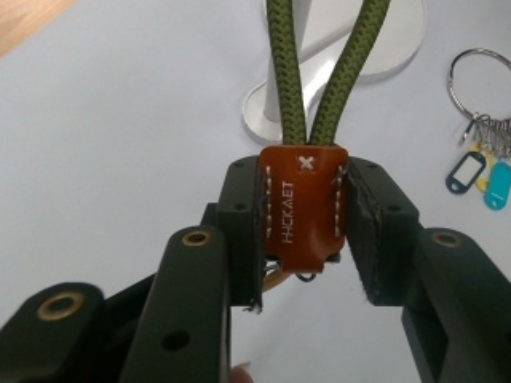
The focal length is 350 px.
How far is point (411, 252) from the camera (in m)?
0.080
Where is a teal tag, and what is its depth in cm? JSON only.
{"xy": [500, 174], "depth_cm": 32.1}
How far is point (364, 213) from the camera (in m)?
0.088
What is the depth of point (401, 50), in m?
0.338
